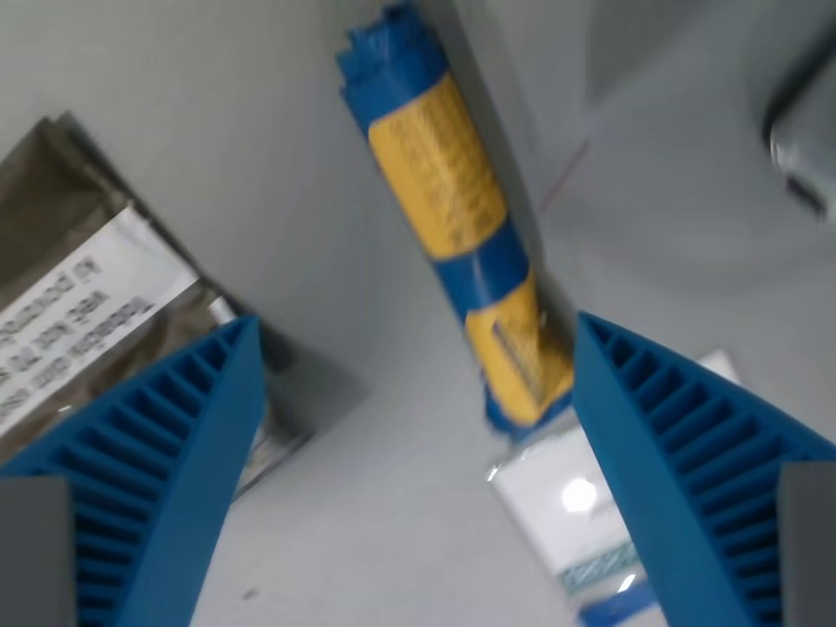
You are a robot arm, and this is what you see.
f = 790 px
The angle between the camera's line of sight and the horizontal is 69 deg.
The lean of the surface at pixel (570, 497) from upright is 89 deg.
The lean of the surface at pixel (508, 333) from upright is 86 deg.
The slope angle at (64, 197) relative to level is 5 deg.
